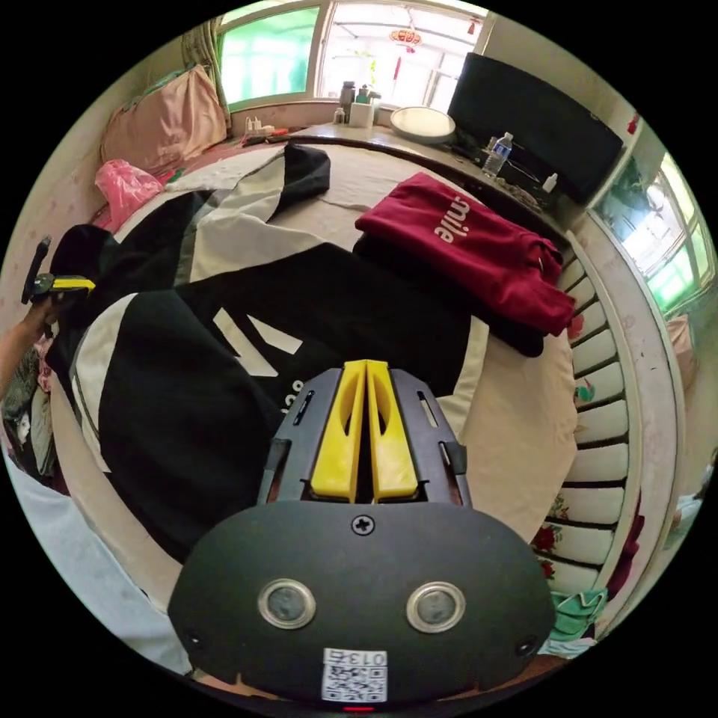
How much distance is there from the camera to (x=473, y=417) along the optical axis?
23.9 cm

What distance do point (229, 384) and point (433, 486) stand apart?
0.665 ft

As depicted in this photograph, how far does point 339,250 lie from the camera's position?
24.4 centimetres

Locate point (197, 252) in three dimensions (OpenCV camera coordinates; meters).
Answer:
(-0.254, -0.176, 0.239)

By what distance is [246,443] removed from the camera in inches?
7.00

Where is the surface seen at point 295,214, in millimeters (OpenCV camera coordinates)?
(-122, -286, 326)

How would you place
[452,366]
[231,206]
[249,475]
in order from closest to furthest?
[249,475] → [452,366] → [231,206]

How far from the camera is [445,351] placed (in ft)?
0.744

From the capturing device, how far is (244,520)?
0.042 metres

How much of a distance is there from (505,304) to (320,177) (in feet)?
1.464

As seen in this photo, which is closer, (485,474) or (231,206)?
(485,474)

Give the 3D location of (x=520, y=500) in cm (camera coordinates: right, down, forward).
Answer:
(22.8, 19.2, 20.6)

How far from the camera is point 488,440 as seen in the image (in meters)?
0.231

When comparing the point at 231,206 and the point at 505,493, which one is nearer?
the point at 505,493

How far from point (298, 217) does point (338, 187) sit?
161 millimetres

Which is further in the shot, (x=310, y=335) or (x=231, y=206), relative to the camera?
(x=231, y=206)

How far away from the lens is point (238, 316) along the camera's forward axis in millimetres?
225

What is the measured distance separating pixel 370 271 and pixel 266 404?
0.631 ft

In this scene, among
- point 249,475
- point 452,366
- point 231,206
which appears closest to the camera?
point 249,475

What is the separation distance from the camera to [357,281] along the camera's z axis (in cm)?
24.1

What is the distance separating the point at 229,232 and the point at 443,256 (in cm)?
30.2

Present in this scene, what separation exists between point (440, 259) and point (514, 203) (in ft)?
2.617

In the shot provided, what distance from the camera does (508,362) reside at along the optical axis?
0.276 m
